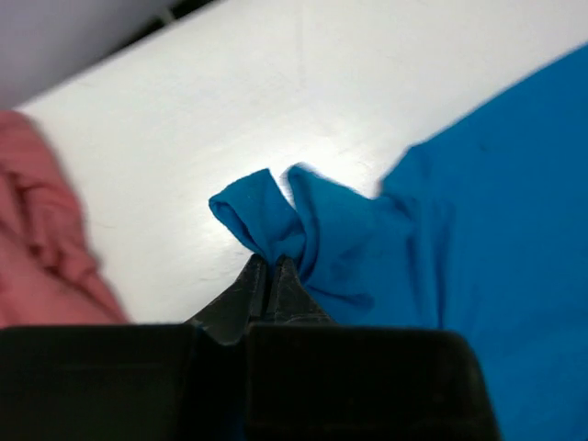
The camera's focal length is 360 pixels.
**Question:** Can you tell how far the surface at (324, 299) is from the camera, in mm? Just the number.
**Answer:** 264

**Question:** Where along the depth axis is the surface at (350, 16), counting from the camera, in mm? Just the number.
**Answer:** 299

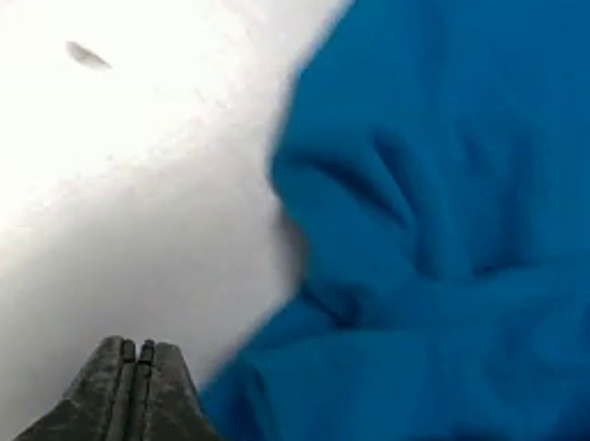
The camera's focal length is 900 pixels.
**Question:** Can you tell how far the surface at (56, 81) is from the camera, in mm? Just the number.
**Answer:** 219

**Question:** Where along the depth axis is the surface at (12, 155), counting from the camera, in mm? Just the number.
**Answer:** 216

